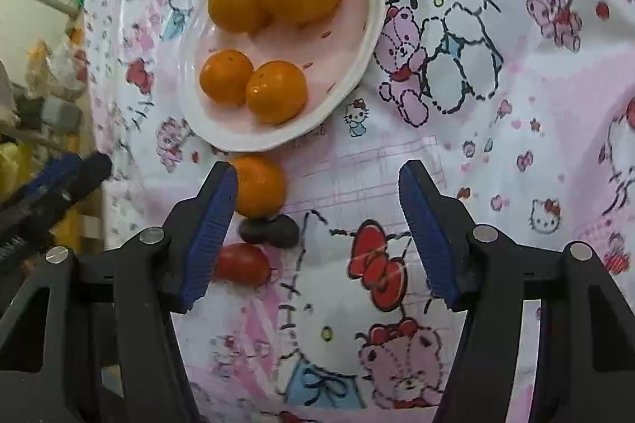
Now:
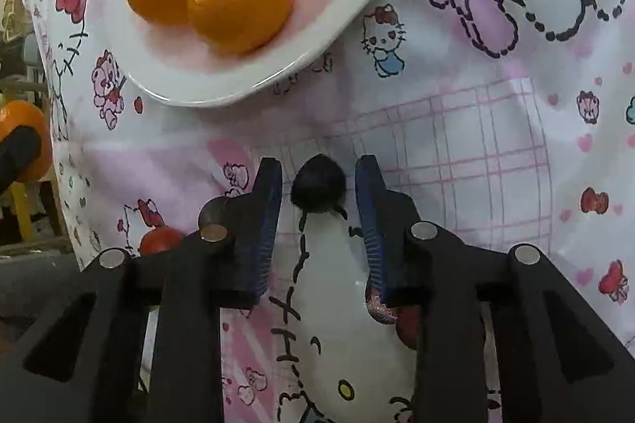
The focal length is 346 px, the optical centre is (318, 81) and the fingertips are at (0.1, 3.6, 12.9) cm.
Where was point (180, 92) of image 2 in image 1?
[236, 144]
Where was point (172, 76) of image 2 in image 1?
[229, 135]
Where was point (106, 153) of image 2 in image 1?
[163, 190]
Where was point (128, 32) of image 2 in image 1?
[196, 106]
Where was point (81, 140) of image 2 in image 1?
[143, 179]
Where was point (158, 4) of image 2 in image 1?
[221, 90]
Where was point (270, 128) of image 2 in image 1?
[286, 168]
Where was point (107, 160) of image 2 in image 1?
[163, 195]
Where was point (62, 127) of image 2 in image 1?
[124, 169]
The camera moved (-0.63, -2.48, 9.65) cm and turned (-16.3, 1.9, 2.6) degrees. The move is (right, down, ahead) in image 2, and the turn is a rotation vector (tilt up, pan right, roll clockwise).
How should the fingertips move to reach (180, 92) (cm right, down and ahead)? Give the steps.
Match in image 1: (236, 144)
Lens distortion: too large to triangulate
Depth by eye ≈ 13.5 cm
Right of the camera ≈ -5.7 cm
Down from the camera ≈ 0.4 cm
From the fingertips = (right, down, depth) − fingertips = (-5.7, 0.4, 13.5) − (0.1, 3.6, 12.9) = (-5.8, -3.2, 0.6) cm
Between the fingers? no
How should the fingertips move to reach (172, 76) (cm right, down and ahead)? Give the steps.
Match in image 1: (229, 135)
Lens distortion: too large to triangulate
Depth by eye ≈ 14.5 cm
Right of the camera ≈ -6.5 cm
Down from the camera ≈ -0.3 cm
From the fingertips = (right, down, depth) − fingertips = (-6.5, -0.3, 14.5) − (0.1, 3.6, 12.9) = (-6.6, -3.9, 1.6) cm
Between the fingers? no
